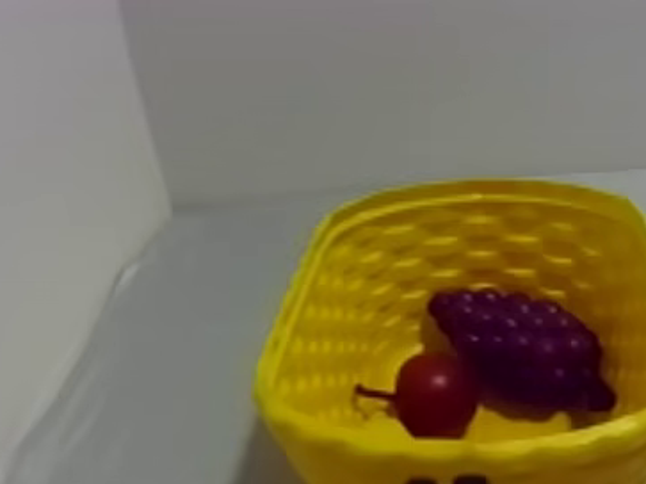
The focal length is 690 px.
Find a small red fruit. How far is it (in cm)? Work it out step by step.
Position in the image: (435, 397)
Endpoints: (401, 422), (450, 356)
Size in pixels = sqrt((450 - 401)^2 + (422 - 356)^2) = 82 px
True size: about 4.5 cm
Depth = focal length * true size / size in pixels = 690 * 4.5 / 82 = 37.9 cm
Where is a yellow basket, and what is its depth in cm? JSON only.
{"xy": [550, 241], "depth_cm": 41.1}
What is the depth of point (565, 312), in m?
0.40
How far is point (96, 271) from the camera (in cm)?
56.2
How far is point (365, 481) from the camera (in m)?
0.26
